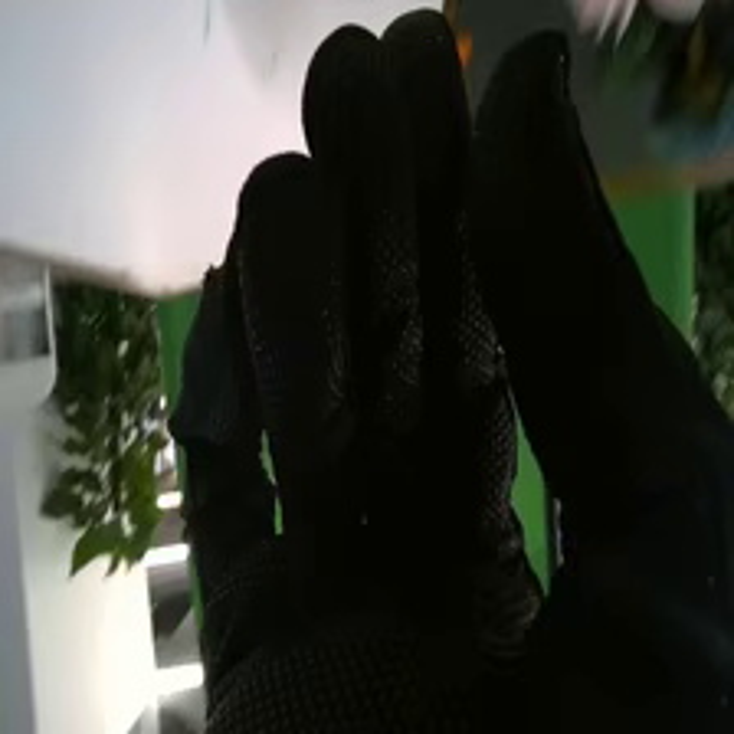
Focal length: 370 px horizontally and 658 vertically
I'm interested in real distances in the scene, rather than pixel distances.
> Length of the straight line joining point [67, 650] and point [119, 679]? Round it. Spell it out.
Forty-eight centimetres
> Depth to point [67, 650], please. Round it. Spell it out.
Two hundred sixty-four centimetres
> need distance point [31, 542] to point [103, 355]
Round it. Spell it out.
Eighty centimetres
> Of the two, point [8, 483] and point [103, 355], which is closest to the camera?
Point [8, 483]
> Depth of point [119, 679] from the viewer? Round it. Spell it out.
Three hundred centimetres
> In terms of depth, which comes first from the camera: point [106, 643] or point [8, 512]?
Point [8, 512]
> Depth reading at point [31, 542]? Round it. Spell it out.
Two hundred forty-four centimetres
